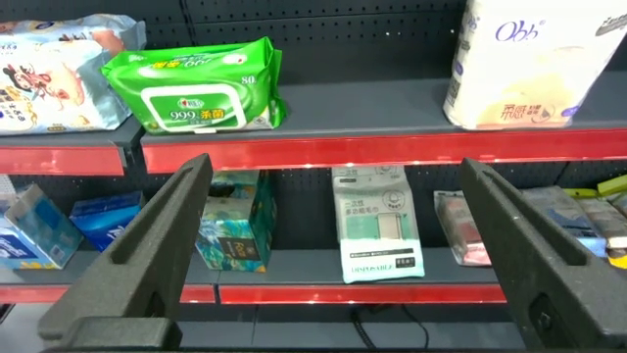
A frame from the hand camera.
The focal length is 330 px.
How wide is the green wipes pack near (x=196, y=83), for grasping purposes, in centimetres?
10 centimetres

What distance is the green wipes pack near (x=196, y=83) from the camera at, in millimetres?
366 millimetres

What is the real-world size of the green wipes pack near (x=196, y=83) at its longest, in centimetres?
18 centimetres

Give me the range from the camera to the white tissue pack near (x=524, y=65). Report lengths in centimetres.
36 centimetres

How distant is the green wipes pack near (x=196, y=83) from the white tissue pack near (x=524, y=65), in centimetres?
36 centimetres

